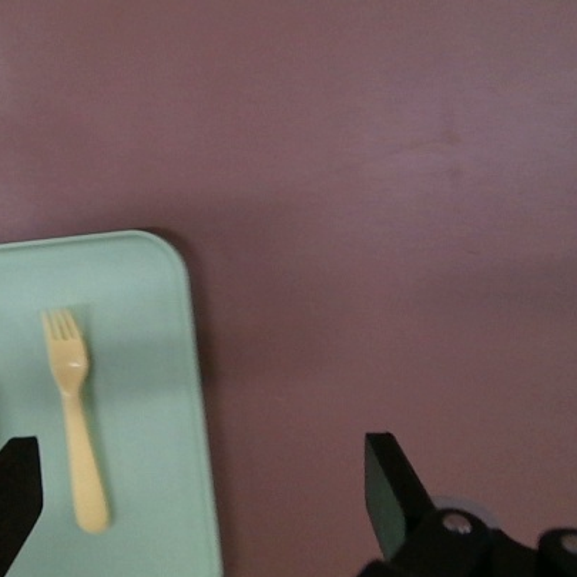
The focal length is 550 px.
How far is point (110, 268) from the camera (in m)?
0.362
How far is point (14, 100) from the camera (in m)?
0.359
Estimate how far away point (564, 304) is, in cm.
33.8
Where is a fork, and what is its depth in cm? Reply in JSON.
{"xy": [70, 364], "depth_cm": 37.1}
